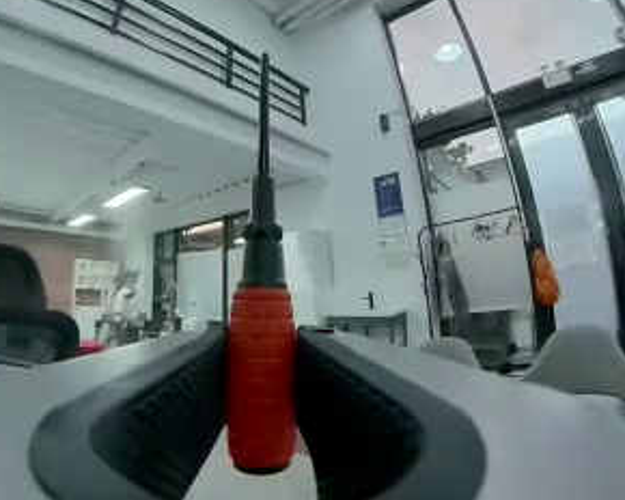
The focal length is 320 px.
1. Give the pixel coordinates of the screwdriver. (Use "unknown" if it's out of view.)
(261, 384)
